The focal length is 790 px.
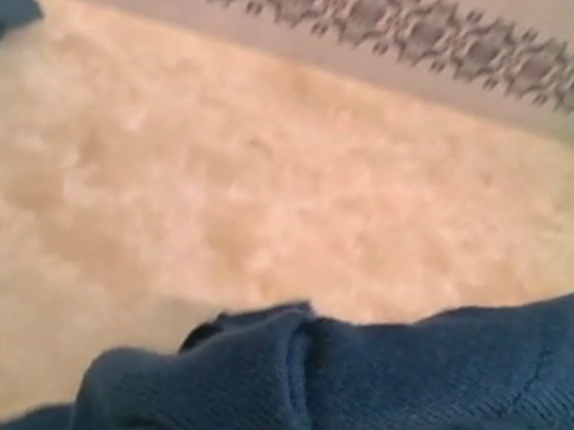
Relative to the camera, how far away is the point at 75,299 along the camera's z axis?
46.4cm

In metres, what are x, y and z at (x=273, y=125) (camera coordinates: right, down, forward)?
(-0.011, -0.072, 0.627)

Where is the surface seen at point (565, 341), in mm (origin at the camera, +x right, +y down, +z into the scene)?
(32, 15, 92)

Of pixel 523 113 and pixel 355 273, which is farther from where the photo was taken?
pixel 523 113

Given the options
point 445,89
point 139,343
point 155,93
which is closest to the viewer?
point 139,343

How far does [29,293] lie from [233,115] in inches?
8.99

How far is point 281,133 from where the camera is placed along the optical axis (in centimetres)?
62.5

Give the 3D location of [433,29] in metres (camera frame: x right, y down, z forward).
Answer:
(0.125, -0.160, 0.670)

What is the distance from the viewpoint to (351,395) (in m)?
0.083

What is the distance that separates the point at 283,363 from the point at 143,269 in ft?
1.390

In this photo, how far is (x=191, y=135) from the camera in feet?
1.913

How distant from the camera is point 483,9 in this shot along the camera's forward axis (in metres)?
0.659

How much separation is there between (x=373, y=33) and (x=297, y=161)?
0.466ft

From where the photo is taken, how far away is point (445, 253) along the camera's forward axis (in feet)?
2.049

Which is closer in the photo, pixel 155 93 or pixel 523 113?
pixel 155 93

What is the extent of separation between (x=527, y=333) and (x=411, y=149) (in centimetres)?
60.3

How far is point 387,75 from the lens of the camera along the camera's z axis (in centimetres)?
71.0

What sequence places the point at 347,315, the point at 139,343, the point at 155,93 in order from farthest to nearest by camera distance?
1. the point at 155,93
2. the point at 347,315
3. the point at 139,343

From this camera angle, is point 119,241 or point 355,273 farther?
point 355,273

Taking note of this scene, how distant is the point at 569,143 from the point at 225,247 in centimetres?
43.5

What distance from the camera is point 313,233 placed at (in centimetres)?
57.6

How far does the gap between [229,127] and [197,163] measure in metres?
0.051

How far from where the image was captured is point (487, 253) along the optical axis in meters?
0.646
